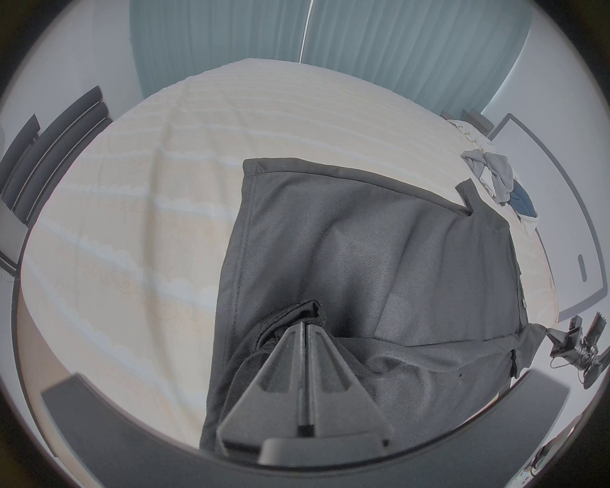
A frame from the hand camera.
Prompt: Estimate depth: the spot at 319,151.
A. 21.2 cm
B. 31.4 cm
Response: A. 21.2 cm

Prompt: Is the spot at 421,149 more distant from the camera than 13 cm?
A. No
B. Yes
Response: B. Yes

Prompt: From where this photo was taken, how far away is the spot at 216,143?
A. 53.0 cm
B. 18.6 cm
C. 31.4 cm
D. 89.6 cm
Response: B. 18.6 cm

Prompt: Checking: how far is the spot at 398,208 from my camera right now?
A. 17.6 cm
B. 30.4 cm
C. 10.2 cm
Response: A. 17.6 cm

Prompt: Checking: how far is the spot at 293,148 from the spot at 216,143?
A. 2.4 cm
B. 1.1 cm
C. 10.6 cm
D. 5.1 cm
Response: C. 10.6 cm

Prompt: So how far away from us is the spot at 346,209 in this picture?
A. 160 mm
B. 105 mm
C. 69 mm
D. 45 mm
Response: A. 160 mm

